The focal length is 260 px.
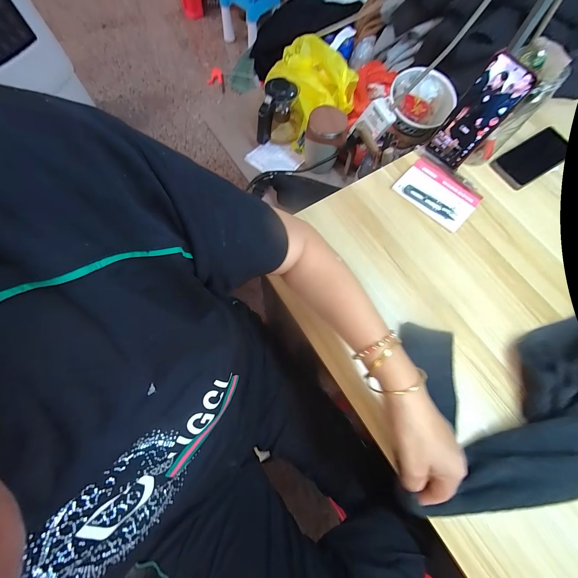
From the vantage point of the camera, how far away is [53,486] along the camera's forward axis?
0.155m

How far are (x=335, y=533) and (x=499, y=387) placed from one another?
323 millimetres

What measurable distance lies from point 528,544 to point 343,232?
19.35 inches

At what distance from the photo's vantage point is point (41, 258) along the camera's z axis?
120 mm

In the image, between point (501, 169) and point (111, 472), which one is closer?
point (111, 472)

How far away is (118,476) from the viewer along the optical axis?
0.193 meters

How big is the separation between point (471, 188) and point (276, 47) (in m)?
0.937

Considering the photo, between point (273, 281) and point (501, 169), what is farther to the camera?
point (501, 169)

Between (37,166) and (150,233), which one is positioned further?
(150,233)

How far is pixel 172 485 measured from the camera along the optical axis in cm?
24.7

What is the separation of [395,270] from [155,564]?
0.544 meters

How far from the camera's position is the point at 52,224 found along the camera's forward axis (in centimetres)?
11.9

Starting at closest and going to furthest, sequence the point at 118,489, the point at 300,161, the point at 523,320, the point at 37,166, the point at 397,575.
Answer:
1. the point at 37,166
2. the point at 118,489
3. the point at 397,575
4. the point at 523,320
5. the point at 300,161

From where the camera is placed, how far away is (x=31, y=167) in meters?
0.113

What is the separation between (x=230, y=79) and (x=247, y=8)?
34.2cm

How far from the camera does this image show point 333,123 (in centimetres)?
62.8

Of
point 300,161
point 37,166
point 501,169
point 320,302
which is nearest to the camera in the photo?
point 37,166

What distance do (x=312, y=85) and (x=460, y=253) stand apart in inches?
21.03

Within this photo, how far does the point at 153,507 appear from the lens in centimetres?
23.2

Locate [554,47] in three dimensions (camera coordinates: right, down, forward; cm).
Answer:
(39.0, -35.4, 38.3)

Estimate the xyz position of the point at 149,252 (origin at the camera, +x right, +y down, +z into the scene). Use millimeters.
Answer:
(-82, -21, 152)

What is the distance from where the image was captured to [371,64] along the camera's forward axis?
0.727 metres

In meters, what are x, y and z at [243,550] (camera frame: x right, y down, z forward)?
(-0.061, 0.353, 0.353)
